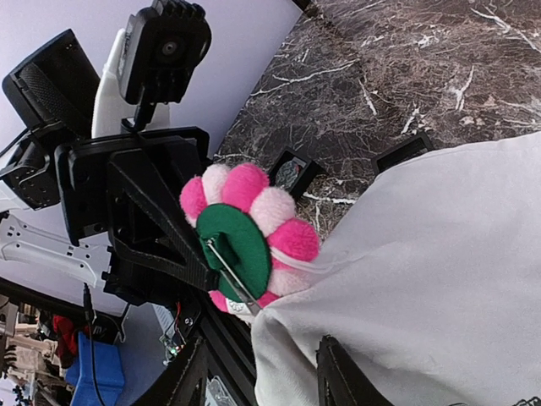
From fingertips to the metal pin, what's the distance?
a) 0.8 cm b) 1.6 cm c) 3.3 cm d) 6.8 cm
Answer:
c
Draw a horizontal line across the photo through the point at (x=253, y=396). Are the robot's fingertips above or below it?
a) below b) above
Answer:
b
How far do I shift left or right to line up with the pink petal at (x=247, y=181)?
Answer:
left by 0.6 cm
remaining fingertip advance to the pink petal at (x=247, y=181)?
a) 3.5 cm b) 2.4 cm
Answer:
a
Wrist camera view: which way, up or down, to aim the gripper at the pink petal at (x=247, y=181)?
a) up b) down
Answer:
a
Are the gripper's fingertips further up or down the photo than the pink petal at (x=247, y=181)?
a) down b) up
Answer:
a
